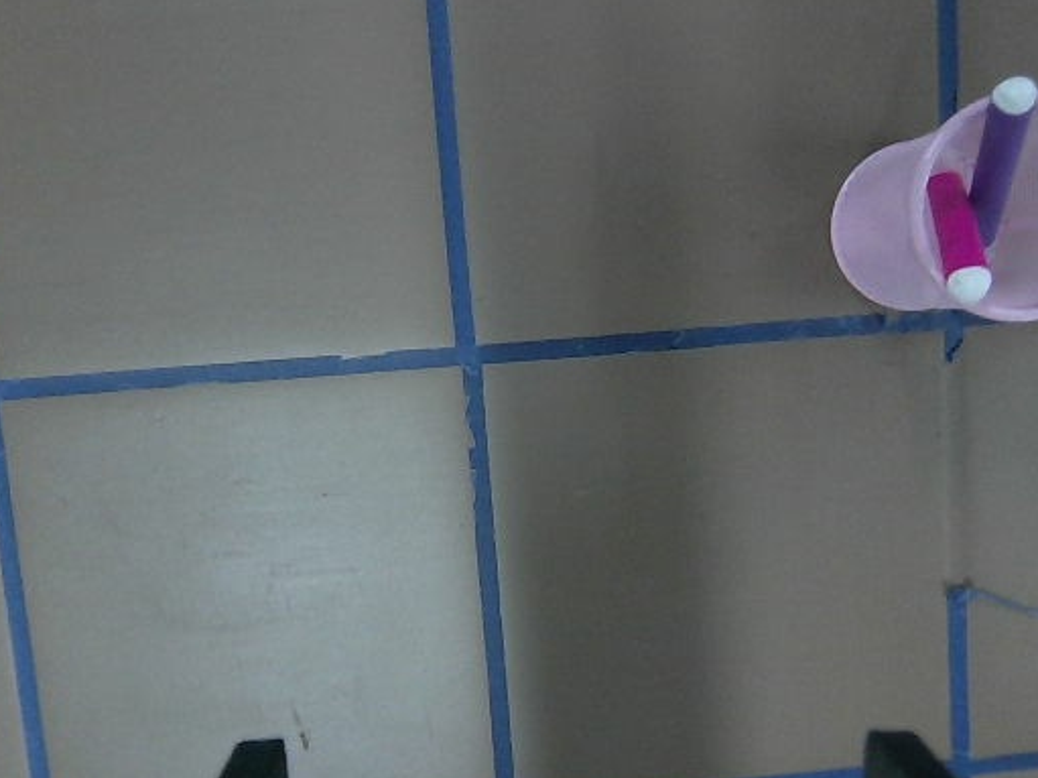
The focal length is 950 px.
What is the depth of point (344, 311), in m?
0.46
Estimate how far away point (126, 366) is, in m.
0.47
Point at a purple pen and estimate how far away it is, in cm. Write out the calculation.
Position in the image: (1012, 98)
Opposite edges: (977, 223), (1019, 78)
Apparent size = √((1019 − 977)² + (223 − 78)²) = 151 px
Actual size ≈ 5.6 cm
Distance = focal length × actual size ÷ apparent size = 950 × 5.6 ÷ 151 = 35.2 cm
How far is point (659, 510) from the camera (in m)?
0.48
